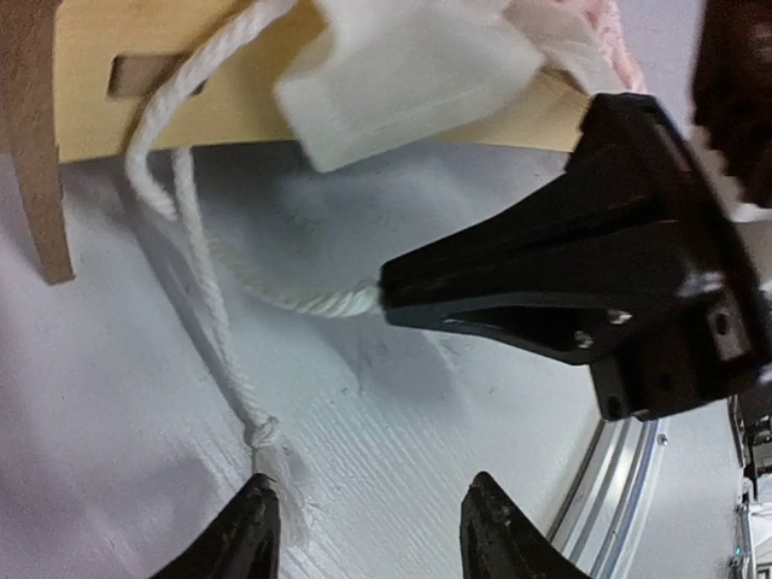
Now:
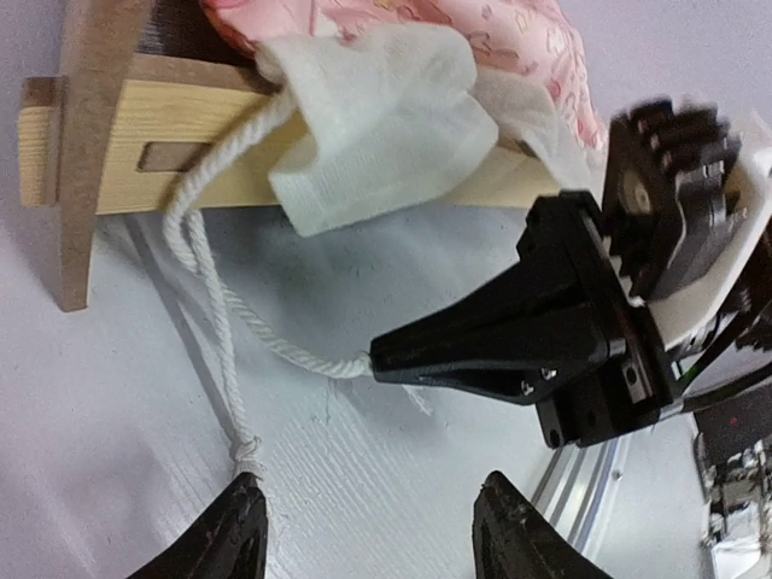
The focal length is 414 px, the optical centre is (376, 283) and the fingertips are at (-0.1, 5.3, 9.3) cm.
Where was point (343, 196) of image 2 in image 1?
[368, 115]
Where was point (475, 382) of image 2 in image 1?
[517, 331]
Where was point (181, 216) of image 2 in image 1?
[150, 148]
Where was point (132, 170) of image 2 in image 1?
[101, 98]
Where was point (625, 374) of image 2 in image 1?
[712, 323]
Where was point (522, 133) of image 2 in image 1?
[563, 61]
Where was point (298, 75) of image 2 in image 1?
out of view
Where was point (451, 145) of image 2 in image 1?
[494, 58]
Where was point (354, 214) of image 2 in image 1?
[383, 141]
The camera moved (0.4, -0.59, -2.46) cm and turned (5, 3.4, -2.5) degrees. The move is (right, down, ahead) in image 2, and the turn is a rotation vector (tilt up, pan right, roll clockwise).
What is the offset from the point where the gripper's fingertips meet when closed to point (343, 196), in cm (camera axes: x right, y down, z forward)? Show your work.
Match in image 1: (368, 115)
Lens distortion: too large to triangulate
Depth by eye ≈ 12.1 cm
Right of the camera = (x − centre x) × depth / focal length = (343 − 376) × 12.1 / 414 = -1.0 cm
Down from the camera = (y − centre y) × depth / focal length = (196 − 283) × 12.1 / 414 = -2.5 cm
From the fingertips = (right, down, depth) − fingertips = (-1.0, -2.5, 12.1) − (-0.1, 5.3, 9.3) = (-0.9, -7.8, 2.8) cm
Between the fingers? no
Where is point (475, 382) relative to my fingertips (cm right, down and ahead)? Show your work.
Match in image 1: (517, 331)
Lens distortion: too large to triangulate
Depth by eye ≈ 16.2 cm
Right of the camera ≈ 4.1 cm
Down from the camera ≈ 4.1 cm
From the fingertips = (right, down, depth) − fingertips = (4.1, 4.1, 16.2) − (-0.1, 5.3, 9.3) = (4.2, -1.2, 6.9) cm
Between the fingers? no
